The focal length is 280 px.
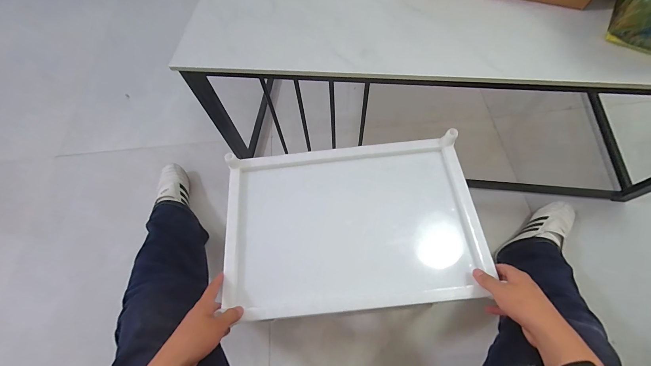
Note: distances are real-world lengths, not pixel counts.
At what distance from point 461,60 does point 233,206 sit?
0.502 meters

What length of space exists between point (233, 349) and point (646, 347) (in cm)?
104.7

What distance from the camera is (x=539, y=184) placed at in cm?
95.7

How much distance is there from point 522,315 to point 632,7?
52.4 cm

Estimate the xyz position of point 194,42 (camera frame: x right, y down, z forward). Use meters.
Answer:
(-0.252, -0.270, 0.534)

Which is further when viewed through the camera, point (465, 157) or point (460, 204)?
point (465, 157)

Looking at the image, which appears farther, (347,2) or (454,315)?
(454,315)

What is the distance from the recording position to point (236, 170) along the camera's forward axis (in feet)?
1.747

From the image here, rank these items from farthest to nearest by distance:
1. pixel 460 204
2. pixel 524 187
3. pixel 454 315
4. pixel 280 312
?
pixel 524 187, pixel 454 315, pixel 460 204, pixel 280 312

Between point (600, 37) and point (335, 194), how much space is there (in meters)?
0.559

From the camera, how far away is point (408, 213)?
0.516 m

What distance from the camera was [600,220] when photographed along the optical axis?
0.843m

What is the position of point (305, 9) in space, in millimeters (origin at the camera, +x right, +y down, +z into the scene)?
(-42, -364, 581)

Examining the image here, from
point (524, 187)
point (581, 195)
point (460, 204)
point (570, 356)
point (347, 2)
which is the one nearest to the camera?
point (570, 356)

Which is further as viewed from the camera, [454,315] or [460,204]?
[454,315]

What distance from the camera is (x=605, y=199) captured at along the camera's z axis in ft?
2.766

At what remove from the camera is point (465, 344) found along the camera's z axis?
0.671 m

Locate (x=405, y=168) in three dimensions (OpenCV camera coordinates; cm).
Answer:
(15.6, -2.7, 54.2)

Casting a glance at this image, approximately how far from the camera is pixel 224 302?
442mm

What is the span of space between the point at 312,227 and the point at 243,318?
184 mm

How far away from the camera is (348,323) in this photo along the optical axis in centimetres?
71.1

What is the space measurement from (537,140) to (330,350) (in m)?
0.971

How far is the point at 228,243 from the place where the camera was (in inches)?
18.89
